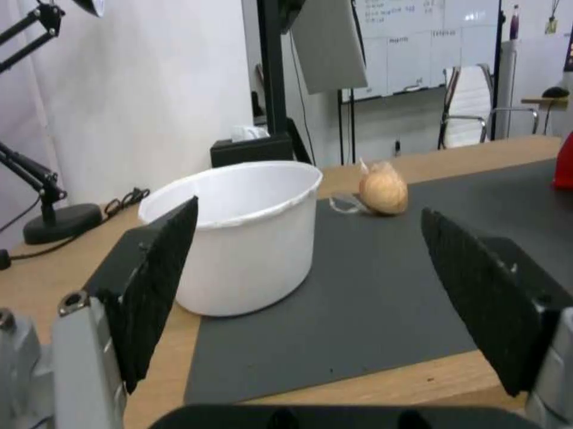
When you look at this picture and think about how far things are from the camera, which would you say is nearer, the surface at <172, 234> or the bowl located at <239, 233>? Use a full sentence. Answer: Looking at the surface at <172, 234> and the bowl located at <239, 233>, the camera sits closer to the surface at <172, 234>.
When you look at this picture and think about how far things are from the camera, which would you say is nearer, the surface at <401, 37> or the surface at <31, 294>? Use a full sentence. Answer: Looking at the surface at <401, 37> and the surface at <31, 294>, the camera sits closer to the surface at <31, 294>.
When you look at this picture and think about how far things are from the camera, which would you say is nearer, the surface at <396, 200> or the surface at <161, 102>? Use a full sentence. Answer: Looking at the surface at <396, 200> and the surface at <161, 102>, the camera sits closer to the surface at <396, 200>.
